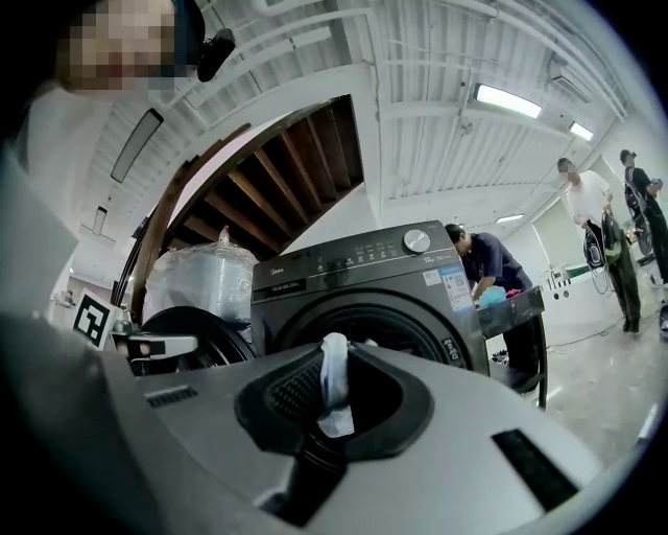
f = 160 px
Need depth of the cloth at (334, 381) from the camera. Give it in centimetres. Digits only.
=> 9
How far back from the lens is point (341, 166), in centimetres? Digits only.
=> 178
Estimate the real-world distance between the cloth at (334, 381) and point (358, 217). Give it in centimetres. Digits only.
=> 217
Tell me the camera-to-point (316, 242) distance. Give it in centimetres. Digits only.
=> 206
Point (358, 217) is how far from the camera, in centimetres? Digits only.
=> 210
